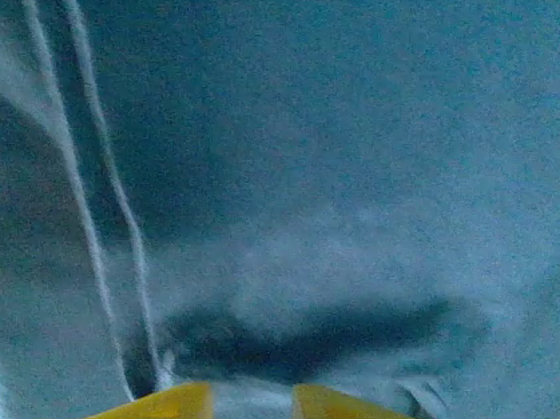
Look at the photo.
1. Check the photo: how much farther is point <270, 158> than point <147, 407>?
2.8 cm.
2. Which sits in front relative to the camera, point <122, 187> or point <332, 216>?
Point <122, 187>.
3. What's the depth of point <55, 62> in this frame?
8.1 cm.
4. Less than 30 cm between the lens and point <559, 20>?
Yes.
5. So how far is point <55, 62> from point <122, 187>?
2.5 cm.
